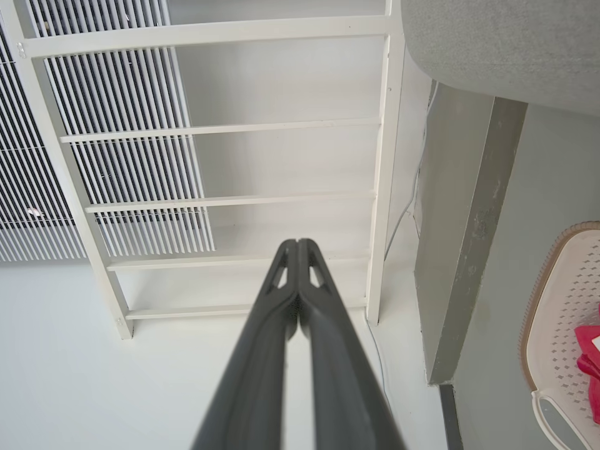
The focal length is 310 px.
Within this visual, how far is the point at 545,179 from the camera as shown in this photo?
585 millimetres

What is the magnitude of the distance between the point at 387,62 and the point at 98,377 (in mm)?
1296

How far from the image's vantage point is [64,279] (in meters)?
1.131

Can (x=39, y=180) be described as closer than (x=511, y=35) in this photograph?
No

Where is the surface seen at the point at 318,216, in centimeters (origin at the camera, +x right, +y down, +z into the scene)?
(7.1, -3.2, 112.9)

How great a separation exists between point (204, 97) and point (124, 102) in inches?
9.79

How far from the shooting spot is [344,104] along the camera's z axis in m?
0.972

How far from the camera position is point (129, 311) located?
1.032 meters

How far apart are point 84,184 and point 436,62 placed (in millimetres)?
911

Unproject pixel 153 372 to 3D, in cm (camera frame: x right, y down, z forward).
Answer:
(-49.3, 50.1, 101.8)

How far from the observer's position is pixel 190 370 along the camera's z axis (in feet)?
3.351

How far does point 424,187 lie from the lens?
987 millimetres

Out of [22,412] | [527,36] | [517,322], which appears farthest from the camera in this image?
[22,412]

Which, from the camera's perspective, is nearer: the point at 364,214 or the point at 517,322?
the point at 517,322

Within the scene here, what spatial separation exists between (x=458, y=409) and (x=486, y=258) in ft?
1.741

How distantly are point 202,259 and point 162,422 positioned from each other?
55.3cm

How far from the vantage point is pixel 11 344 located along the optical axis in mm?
1044

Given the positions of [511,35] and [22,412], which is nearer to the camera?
[511,35]

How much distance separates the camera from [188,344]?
105.0 centimetres

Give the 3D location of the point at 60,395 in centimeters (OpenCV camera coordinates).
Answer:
(-80.8, 57.8, 98.7)

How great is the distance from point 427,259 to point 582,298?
545 millimetres

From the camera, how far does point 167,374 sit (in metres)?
1.015

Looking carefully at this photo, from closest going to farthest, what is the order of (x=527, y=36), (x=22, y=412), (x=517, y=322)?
(x=527, y=36) < (x=517, y=322) < (x=22, y=412)
